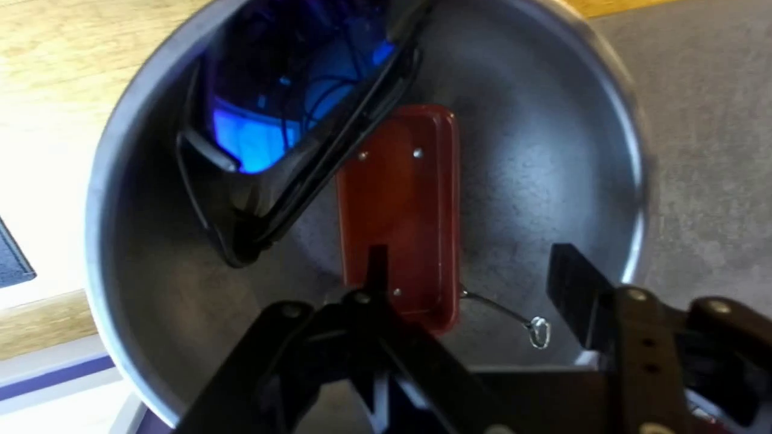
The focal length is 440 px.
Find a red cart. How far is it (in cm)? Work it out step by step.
Pixel: (394, 211)
Endpoints: (339, 220), (458, 219)
Apparent size = √((458 − 339)² + (220 − 219)²) = 119 px
Real size ≈ 5.4 cm
Depth = focal length × real size ÷ apparent size = 440 × 5.4 ÷ 119 = 20.0 cm
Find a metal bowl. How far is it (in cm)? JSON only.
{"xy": [530, 151], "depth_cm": 20.3}
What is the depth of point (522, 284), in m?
0.22
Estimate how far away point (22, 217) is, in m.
0.98
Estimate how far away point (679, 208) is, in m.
0.26
